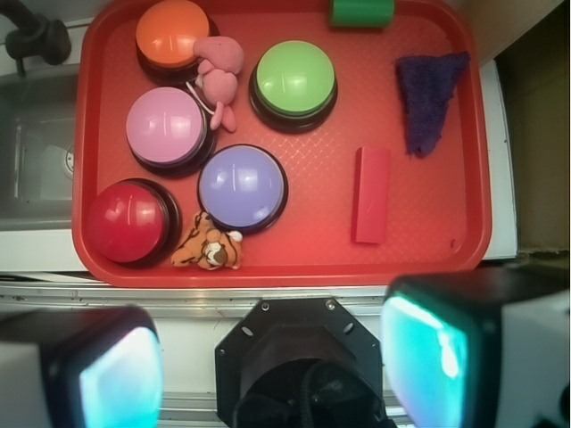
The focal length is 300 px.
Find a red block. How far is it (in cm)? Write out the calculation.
Position in the image: (373, 160)
Opposite edges: (368, 243), (373, 148)
Size in the image = sqrt((373 - 368)**2 + (243 - 148)**2) = 95 px
Actual size ~ 9.0 cm
Depth = focal length * actual size / size in the image = 300 * 9.0 / 95 = 28.4 cm
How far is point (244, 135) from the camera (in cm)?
29.3
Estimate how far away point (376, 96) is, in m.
0.296
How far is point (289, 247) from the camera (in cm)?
29.0
